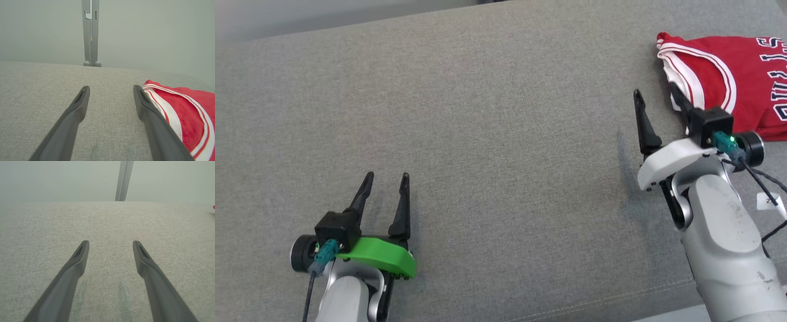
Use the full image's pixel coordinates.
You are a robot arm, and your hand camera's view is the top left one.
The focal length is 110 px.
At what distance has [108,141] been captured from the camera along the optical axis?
17.6 cm

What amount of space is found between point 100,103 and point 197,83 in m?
0.355

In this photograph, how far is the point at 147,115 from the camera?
7.7 cm

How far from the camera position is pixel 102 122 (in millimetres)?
200

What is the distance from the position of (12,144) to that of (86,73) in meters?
0.225

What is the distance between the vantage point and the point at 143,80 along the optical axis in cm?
33.3

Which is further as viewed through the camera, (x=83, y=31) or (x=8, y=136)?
(x=83, y=31)

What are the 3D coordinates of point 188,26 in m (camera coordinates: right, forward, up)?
(0.419, 0.555, 0.279)

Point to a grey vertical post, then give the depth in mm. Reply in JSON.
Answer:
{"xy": [90, 33], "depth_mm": 587}

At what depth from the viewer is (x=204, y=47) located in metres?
0.616

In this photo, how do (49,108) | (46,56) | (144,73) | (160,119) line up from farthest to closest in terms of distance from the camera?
(46,56)
(144,73)
(49,108)
(160,119)

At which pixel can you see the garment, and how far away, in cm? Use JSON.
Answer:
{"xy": [199, 121], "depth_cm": 15.7}

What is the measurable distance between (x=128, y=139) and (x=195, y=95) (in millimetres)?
153

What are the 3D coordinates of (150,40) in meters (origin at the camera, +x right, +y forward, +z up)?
(0.233, 0.601, 0.219)

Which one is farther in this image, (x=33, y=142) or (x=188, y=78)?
(x=188, y=78)

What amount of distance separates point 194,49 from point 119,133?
2.316ft

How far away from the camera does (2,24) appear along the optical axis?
1.789ft

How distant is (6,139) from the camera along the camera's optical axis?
16.1cm

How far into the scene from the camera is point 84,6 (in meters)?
0.508
